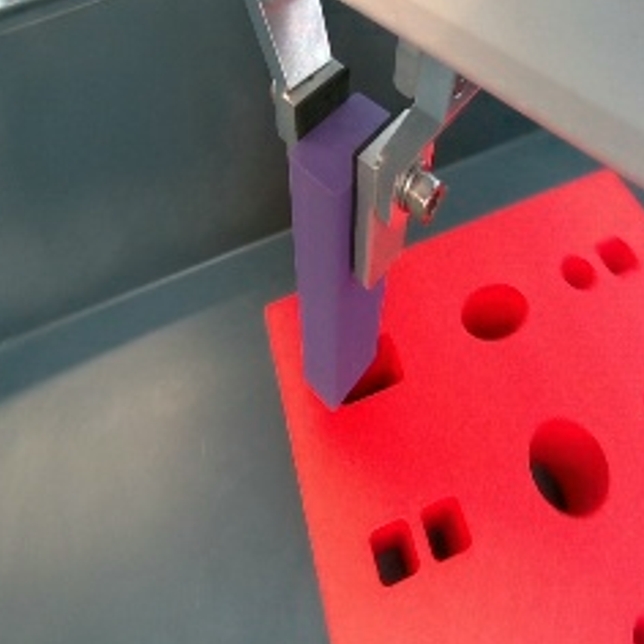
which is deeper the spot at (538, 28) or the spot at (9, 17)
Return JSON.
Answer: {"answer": "spot at (9, 17)"}
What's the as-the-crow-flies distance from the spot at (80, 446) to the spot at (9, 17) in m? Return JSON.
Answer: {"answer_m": 0.191}
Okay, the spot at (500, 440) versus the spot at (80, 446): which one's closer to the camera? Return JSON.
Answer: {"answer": "spot at (500, 440)"}
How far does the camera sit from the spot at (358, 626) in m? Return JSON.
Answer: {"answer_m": 0.179}
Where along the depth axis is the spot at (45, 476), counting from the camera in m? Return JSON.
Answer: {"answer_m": 0.272}
